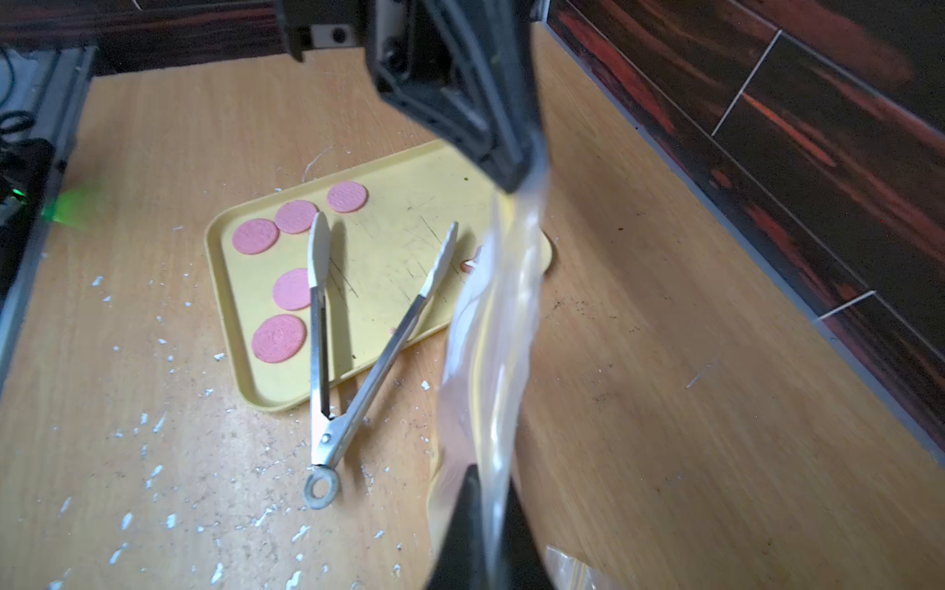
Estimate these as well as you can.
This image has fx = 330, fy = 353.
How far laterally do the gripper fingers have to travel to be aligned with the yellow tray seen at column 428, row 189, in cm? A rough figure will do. left: 6 cm
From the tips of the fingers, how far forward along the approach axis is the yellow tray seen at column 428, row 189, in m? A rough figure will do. around 0.34 m
